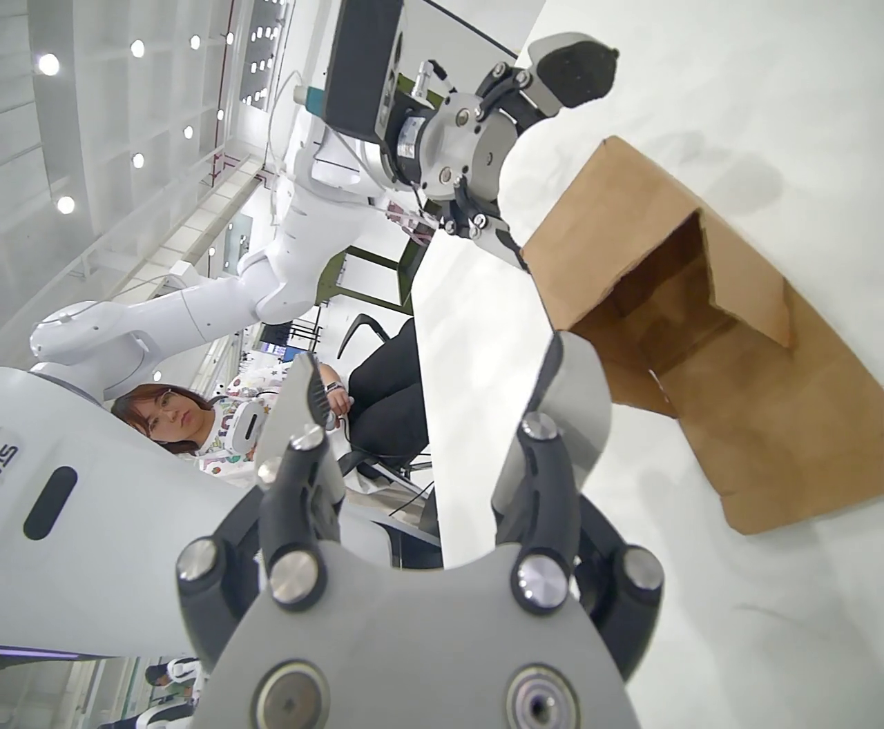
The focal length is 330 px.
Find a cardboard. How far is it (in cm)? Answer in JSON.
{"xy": [701, 335], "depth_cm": 17.6}
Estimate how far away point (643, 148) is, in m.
0.242
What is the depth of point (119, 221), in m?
4.359
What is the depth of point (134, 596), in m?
0.307
